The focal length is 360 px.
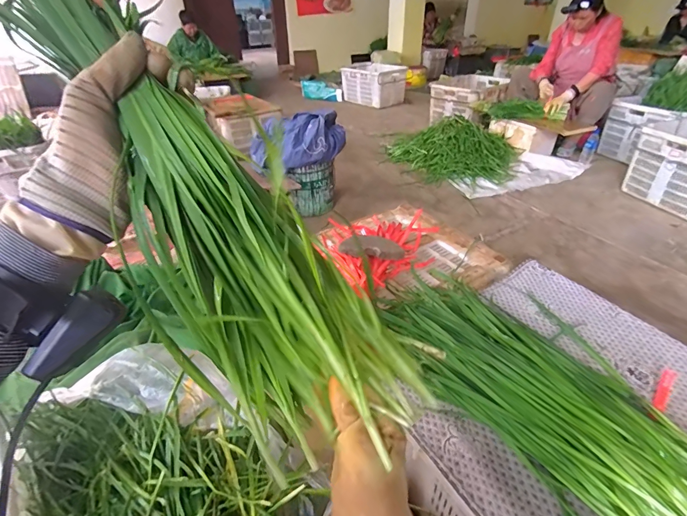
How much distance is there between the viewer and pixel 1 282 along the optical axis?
0.238 metres

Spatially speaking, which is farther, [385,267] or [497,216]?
[497,216]

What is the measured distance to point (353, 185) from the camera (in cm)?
213.0

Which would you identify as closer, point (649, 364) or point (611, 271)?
point (649, 364)

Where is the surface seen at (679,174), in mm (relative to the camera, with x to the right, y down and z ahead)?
(1704, -421, 1804)

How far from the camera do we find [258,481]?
551 millimetres

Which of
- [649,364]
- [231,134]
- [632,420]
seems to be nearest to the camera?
[632,420]

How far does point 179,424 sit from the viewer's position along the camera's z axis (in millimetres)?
619

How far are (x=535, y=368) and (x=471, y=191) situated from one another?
5.738 feet

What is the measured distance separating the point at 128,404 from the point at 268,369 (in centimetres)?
51.8

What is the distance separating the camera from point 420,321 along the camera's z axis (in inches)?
24.40

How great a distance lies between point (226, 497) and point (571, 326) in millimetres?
646

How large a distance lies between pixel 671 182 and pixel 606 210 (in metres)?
0.321

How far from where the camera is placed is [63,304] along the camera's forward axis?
0.866ft

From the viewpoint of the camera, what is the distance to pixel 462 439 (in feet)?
1.572

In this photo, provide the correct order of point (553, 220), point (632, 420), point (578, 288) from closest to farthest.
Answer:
point (632, 420) < point (578, 288) < point (553, 220)

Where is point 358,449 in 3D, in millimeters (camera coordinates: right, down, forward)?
(11, 138, 257)

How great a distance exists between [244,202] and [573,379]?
482 mm

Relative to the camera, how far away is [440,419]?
0.506 m

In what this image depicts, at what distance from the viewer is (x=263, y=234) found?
0.262 m

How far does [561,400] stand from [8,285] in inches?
22.77

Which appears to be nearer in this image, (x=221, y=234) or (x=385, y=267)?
(x=221, y=234)

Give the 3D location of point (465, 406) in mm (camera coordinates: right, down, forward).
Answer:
(171, 208, 500)
